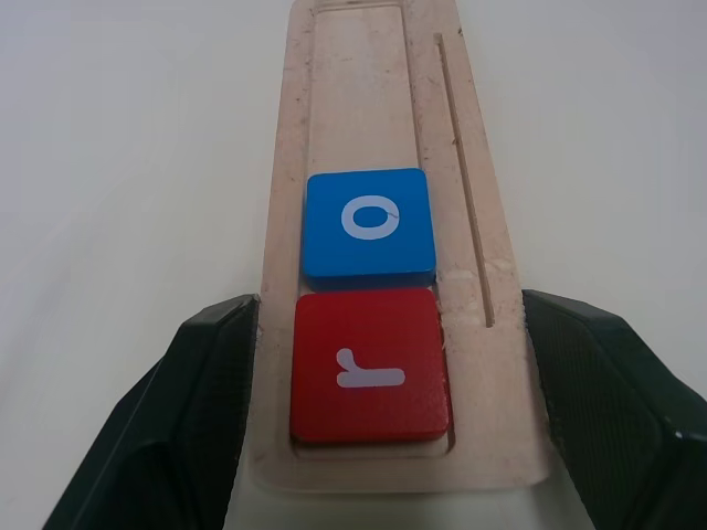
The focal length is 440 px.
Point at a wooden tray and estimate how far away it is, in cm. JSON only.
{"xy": [379, 94], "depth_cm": 13.8}
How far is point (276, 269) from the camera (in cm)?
11.0
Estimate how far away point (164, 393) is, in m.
0.065
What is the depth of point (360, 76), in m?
0.143
